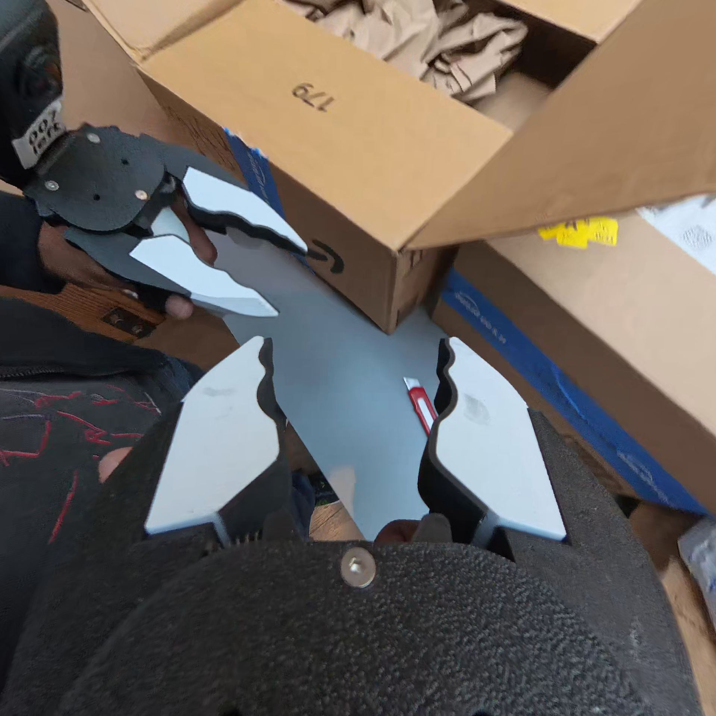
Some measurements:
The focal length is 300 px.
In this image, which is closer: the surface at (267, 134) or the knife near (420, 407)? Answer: surface at (267, 134)
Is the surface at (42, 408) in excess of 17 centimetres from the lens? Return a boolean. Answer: true
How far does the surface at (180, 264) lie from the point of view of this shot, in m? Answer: 0.193
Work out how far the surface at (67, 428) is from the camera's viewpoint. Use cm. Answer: 25.4
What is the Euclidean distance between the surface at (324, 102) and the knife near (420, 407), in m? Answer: 0.382
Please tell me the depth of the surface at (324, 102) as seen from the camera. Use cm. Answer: 32.3
